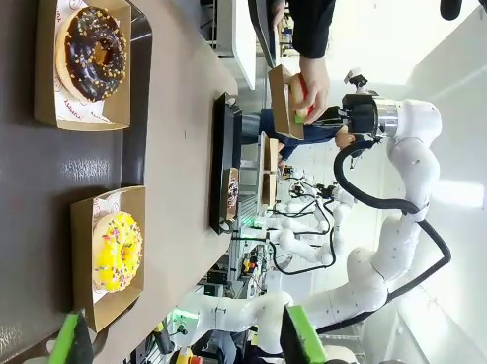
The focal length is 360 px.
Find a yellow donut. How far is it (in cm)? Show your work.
Position in the image: (117, 240)
Opposite edges: (117, 213), (117, 290)
Span in the image = 290 - 213 = 77 px
True span ≈ 8.7 cm
Distance from the camera = focal length * true span / span in the image = 360 * 8.7 / 77 = 40.7 cm
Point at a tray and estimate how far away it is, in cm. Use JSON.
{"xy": [25, 169], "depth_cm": 28.0}
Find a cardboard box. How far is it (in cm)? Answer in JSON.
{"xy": [82, 218], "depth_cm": 33.3}
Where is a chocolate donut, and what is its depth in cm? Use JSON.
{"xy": [91, 55], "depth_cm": 30.0}
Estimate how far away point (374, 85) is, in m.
3.745
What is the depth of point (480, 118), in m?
2.064
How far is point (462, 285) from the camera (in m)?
2.189
